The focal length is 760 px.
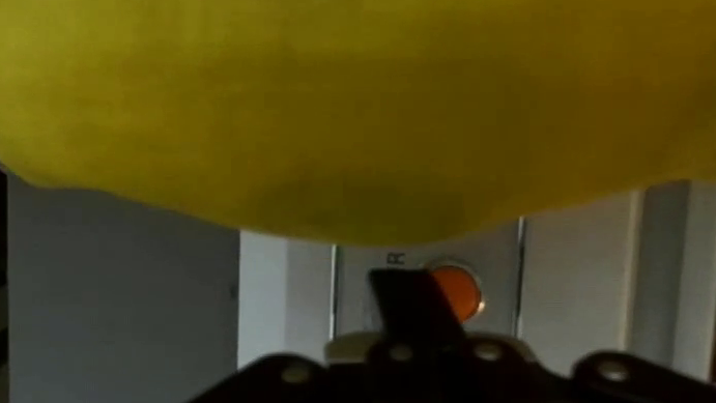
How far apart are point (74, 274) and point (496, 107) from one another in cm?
21.0

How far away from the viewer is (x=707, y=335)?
0.205 meters

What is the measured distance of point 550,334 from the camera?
0.199 meters

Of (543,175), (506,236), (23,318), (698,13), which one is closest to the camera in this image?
(698,13)

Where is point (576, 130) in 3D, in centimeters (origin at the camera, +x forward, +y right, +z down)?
(10.0, 2.7, -0.9)

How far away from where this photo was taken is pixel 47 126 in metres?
0.115

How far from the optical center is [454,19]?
3.38 inches

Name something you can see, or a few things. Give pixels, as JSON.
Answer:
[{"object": "round orange button", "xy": [460, 293]}]

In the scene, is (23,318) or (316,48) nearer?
(316,48)

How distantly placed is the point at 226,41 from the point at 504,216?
57mm

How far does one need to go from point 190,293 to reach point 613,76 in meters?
0.181

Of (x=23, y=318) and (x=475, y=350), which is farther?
(x=23, y=318)

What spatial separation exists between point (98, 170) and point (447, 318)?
0.231ft

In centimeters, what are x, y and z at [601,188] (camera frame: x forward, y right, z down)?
(12.3, 3.7, -0.2)

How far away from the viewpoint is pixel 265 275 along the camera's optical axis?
0.200 metres

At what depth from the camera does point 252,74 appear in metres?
0.098

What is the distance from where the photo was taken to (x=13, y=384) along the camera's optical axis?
0.925ft

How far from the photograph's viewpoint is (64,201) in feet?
0.861
